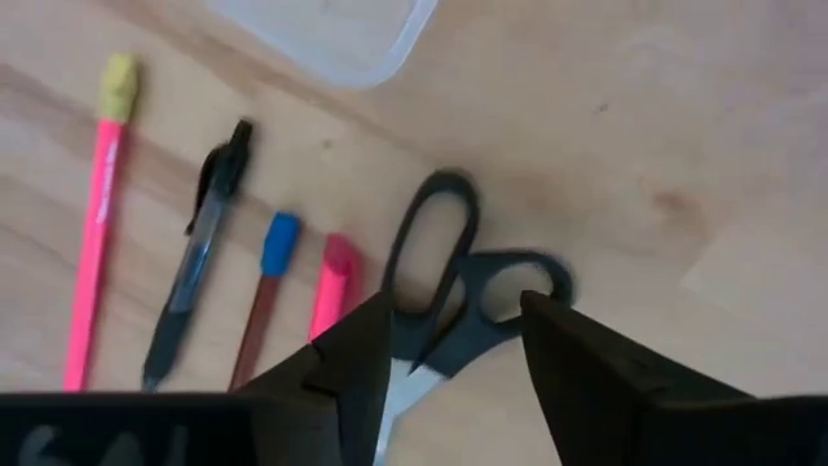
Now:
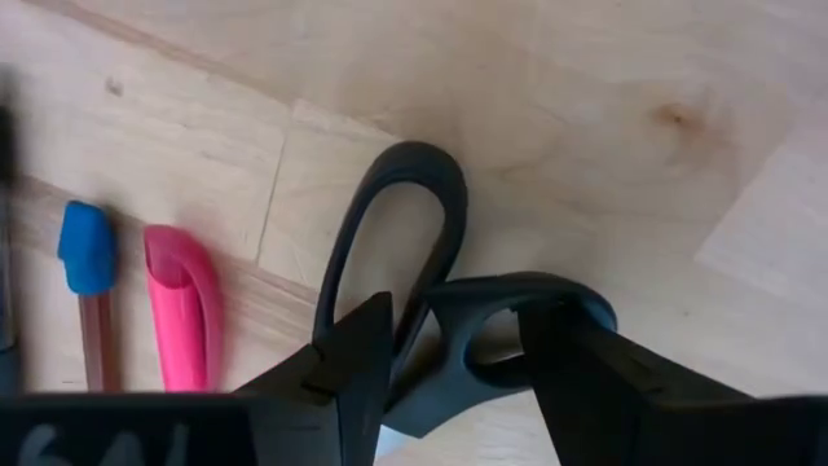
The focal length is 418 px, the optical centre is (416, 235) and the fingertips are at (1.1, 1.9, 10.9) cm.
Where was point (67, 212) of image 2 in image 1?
[275, 220]
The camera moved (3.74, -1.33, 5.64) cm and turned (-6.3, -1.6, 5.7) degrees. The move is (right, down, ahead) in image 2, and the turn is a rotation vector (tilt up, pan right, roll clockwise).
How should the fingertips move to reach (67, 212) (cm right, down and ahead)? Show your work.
Same point in image 1: (275, 220)
Lens distortion: small
With the camera's turn undone = (275, 220) rotated by (6.3, 1.6, -5.7) degrees = (284, 188)
Disparity in x = 284 - 67 = 217 px
Pixels from centre = 284 - 416 = -132 px
Depth = (focal length · move right - pixels from centre · move ahead) / disparity = (418 · 3.74 - (-132) · 5.64) / 217 = (1563.32 - (-744.48)) / 217 = 2307.8 / 217 = 10.6 cm
Right of the camera ≈ -9.0 cm
Down from the camera ≈ -0.6 cm
From the fingertips = (right, down, depth) - fingertips = (-9.0, -0.6, 10.6) - (1.1, 1.9, 10.9) = (-10.1, -2.5, -0.3) cm
If I closed now, would that point be between the fingertips? no
